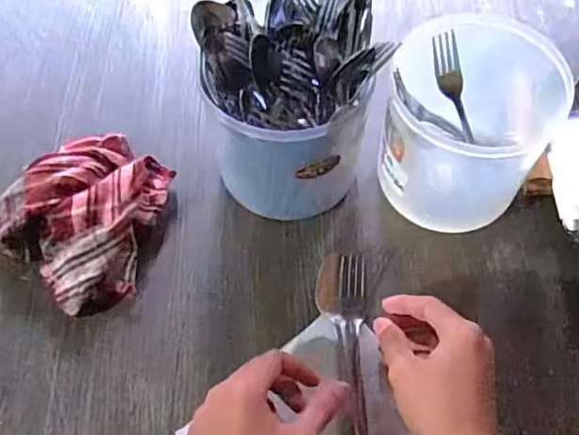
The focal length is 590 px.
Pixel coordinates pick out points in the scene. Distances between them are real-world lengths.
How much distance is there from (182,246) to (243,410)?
204mm

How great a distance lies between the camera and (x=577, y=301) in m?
0.506

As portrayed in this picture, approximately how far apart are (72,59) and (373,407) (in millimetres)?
488

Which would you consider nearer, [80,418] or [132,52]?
[80,418]

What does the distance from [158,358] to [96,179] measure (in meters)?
0.173

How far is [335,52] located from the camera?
466 mm

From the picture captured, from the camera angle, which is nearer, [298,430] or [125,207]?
[298,430]

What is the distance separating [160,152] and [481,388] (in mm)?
385

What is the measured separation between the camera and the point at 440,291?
0.515m

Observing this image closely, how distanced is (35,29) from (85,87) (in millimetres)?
111

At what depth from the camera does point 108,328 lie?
50.4 centimetres

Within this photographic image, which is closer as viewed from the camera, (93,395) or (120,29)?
(93,395)

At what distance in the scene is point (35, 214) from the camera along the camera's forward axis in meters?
0.513

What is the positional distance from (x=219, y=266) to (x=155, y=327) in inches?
3.04

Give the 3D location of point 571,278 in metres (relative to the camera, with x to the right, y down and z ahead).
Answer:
(0.254, 0.056, 0.513)

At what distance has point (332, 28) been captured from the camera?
18.32 inches

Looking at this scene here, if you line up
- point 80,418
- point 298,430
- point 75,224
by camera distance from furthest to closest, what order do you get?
1. point 75,224
2. point 80,418
3. point 298,430

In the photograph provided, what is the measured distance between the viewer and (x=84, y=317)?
503mm

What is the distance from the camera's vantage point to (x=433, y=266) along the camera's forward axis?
528mm

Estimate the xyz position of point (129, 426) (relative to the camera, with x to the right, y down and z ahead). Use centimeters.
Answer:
(-12.5, 16.6, 46.6)

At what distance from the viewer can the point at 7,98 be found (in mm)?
644

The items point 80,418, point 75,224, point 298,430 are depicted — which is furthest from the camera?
point 75,224

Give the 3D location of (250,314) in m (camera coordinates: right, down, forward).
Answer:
(-0.033, 0.085, 0.511)
